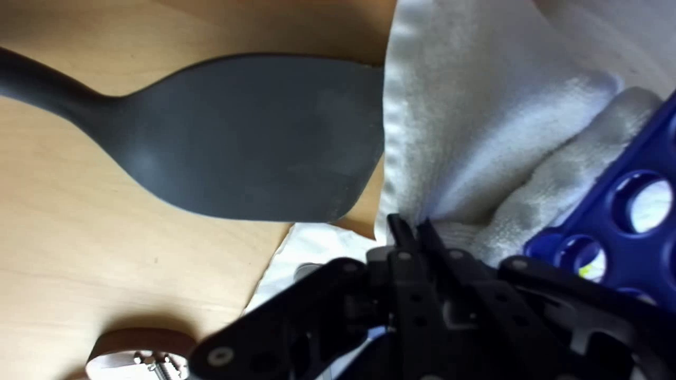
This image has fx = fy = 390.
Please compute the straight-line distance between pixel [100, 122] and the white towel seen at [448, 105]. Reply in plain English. The distance from pixel [100, 122] to the white towel seen at [448, 105] is 13.3 cm.
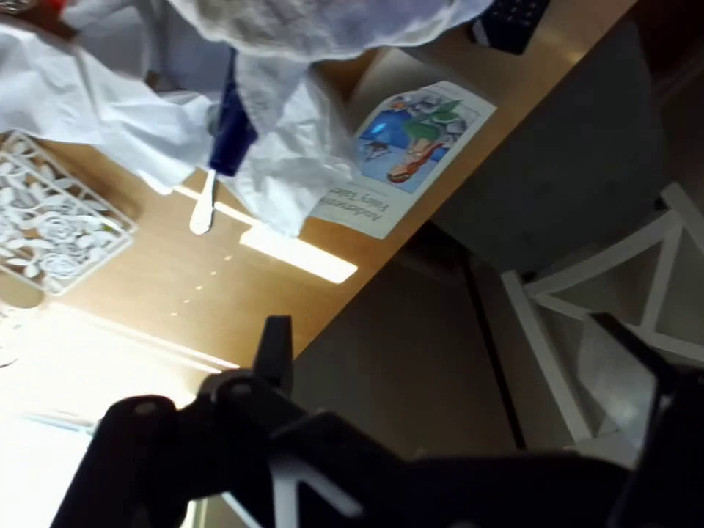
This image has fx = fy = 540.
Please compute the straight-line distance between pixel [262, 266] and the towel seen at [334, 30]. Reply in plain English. The distance from pixel [262, 266] to the towel seen at [334, 30] is 45.3 cm.
